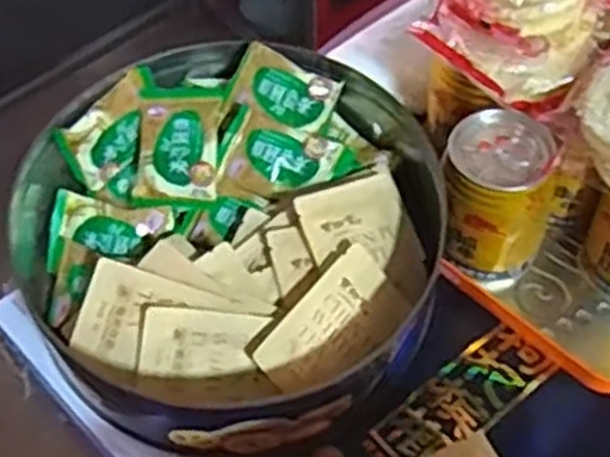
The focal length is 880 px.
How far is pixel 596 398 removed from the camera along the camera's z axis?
1.529ft

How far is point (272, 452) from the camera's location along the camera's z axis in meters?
0.445

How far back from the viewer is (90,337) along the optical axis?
0.447m

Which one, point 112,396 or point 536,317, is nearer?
point 112,396

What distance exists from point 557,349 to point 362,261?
12.4 centimetres

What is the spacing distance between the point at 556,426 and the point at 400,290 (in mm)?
107

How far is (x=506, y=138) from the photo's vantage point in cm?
46.8

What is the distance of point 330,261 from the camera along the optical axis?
0.454 meters

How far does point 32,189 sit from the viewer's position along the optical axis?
1.585ft

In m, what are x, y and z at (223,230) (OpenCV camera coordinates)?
(-0.046, 0.001, 0.501)

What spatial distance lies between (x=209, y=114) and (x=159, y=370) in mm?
149

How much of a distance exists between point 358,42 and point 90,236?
0.721ft

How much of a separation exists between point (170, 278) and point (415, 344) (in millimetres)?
135

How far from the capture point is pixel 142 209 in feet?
1.614

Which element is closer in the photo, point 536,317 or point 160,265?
point 160,265

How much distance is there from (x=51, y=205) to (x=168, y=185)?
6.8 cm

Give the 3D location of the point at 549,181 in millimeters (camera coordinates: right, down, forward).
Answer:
(127, -24, 453)

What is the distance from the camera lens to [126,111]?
1.633 feet

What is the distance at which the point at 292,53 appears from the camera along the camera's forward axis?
516 mm

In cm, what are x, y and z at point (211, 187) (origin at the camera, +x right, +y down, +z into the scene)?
(-5.2, -2.3, 49.4)
